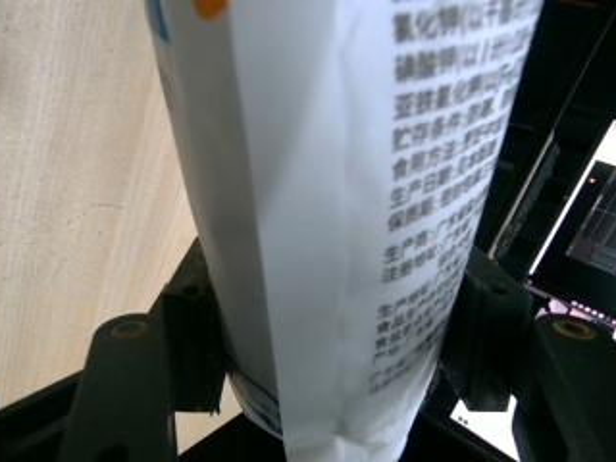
the pouch at (335, 193) z distance from camera = 2.0in
3D dist the surface at (453, 110) to the pouch at (335, 193) = 0.7in
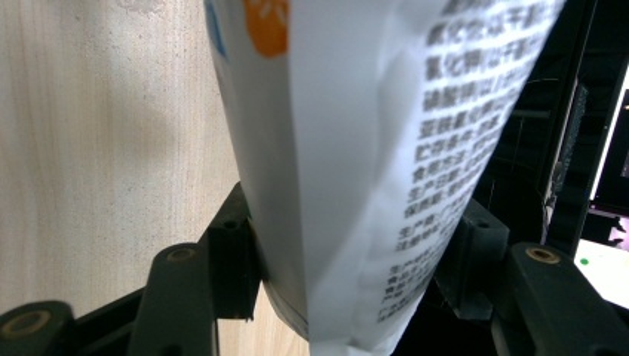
the packet at (356, 134) z distance from camera = 1.8in
3D dist the surface at (543, 174) to the packet at (356, 134) = 50.5in
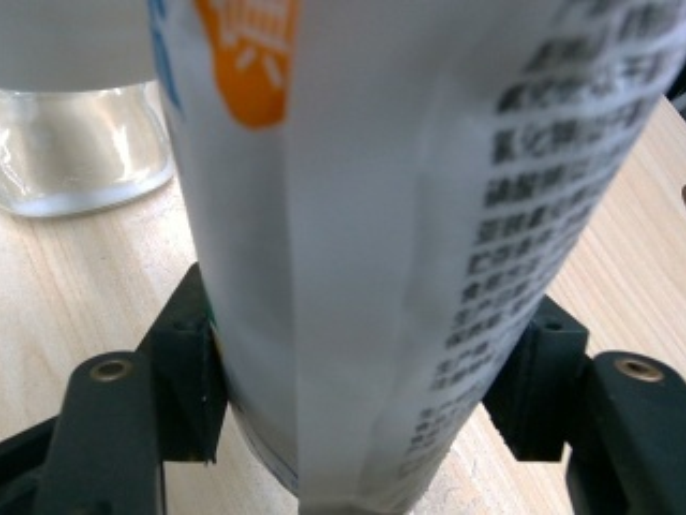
the jar at (50, 119) z distance from camera = 6.7in
3D dist the jar at (50, 119) to the packet at (389, 215) = 7.1in
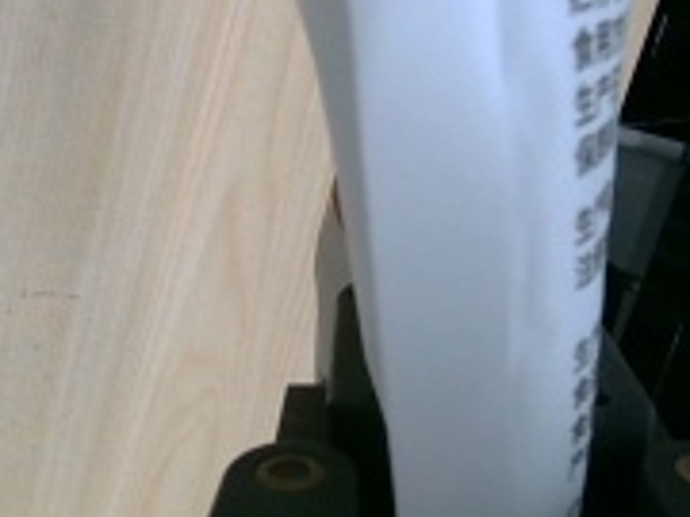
the pouch at (473, 216) z distance from camera = 2.4in
3D dist the pouch at (473, 216) to the surface at (24, 78) = 6.9in
